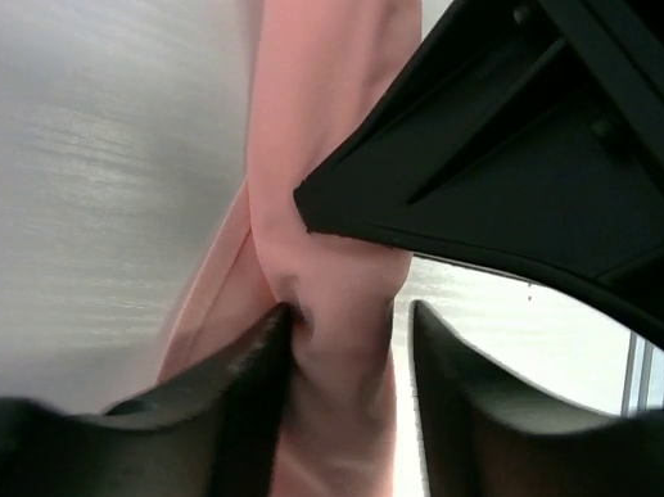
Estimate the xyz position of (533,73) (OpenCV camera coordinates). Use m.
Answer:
(0.036, -0.031, 0.088)

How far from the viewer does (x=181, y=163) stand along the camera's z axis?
0.134m

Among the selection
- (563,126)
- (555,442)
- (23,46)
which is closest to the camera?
(555,442)

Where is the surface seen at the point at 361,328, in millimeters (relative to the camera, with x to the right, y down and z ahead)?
(8, 21, 136)

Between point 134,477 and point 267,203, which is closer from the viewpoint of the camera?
point 134,477

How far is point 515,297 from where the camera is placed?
0.692 feet

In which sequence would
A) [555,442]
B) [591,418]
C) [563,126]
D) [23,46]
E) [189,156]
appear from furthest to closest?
[189,156], [23,46], [563,126], [591,418], [555,442]

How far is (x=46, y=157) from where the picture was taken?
0.118 m

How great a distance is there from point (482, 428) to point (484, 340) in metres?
0.146

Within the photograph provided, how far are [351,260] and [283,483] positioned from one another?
0.065m

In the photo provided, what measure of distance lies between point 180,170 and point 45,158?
0.031m

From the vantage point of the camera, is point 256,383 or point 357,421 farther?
point 357,421

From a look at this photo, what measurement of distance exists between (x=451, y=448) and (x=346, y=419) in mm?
68

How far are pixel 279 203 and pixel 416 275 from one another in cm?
6.6

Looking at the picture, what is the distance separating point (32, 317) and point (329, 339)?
0.233 ft

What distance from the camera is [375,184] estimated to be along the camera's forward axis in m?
0.118

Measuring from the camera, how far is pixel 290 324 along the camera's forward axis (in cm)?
13.8

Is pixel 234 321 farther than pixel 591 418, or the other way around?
pixel 234 321

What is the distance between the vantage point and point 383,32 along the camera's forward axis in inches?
5.45

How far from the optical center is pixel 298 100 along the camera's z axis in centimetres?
13.8

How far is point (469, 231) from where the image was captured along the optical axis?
0.331ft

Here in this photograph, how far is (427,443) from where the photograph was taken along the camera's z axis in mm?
101

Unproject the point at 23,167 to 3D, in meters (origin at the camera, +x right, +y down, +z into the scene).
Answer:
(-0.070, -0.018, 0.115)
